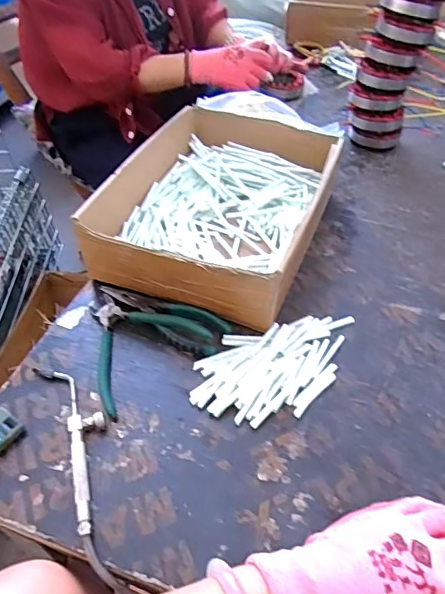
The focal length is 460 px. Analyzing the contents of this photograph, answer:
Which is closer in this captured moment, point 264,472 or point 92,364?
point 264,472

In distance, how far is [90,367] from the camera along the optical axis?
0.48m

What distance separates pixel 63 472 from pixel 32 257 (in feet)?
2.67

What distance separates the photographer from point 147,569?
35.3cm

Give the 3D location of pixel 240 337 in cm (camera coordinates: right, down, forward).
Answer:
(1.9, 4.4, 49.8)

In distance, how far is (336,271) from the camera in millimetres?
582

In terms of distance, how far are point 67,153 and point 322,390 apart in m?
0.86

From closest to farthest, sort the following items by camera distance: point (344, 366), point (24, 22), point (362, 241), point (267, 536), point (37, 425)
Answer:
point (267, 536)
point (37, 425)
point (344, 366)
point (362, 241)
point (24, 22)

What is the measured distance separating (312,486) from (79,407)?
0.742 ft

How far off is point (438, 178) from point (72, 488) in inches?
26.68

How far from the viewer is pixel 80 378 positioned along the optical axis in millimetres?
468

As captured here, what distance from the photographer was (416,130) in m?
0.82

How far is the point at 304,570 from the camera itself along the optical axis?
0.28m

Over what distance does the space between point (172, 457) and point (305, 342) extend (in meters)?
0.18

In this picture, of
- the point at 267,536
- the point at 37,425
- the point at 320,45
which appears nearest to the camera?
the point at 267,536

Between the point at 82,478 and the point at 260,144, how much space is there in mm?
530

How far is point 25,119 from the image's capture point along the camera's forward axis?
1.06m

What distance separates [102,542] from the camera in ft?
1.20

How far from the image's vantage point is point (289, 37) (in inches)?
41.95

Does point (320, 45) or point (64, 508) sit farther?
point (320, 45)

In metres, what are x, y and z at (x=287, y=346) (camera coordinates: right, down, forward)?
(0.067, 0.051, 0.481)

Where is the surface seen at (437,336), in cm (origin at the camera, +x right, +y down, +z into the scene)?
(23.8, 4.4, 51.2)
